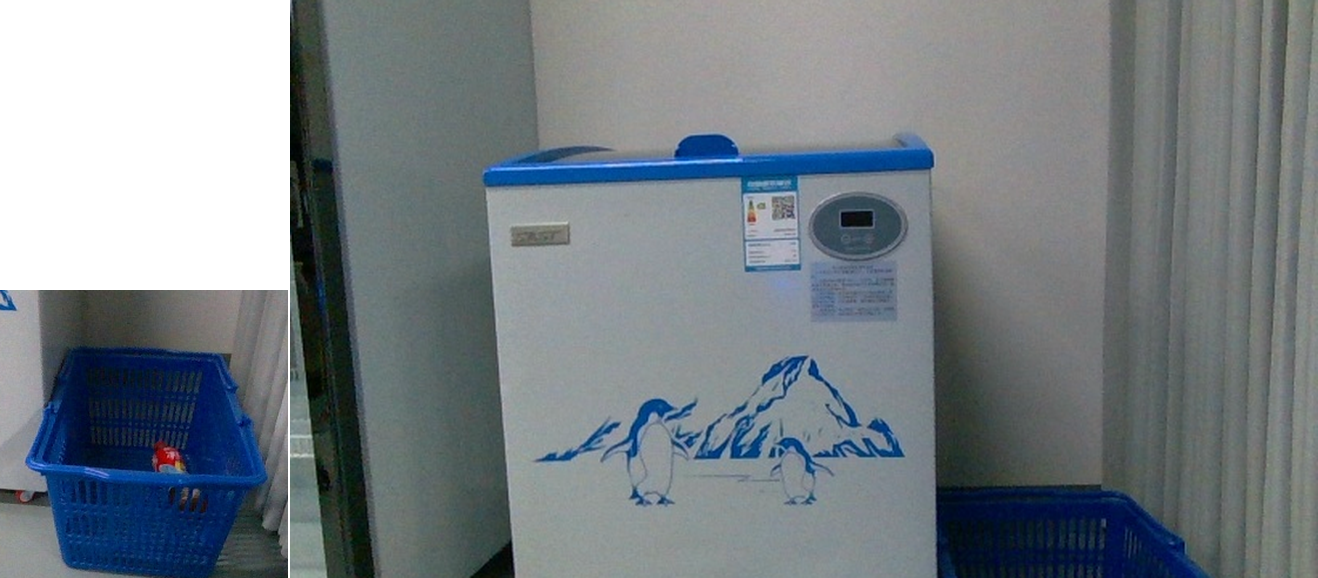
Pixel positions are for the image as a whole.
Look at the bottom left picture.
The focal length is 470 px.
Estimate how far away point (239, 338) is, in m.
1.053
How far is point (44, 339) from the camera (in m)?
0.773
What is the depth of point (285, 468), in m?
0.811
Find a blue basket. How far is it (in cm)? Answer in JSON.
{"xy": [135, 526], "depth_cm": 75.5}
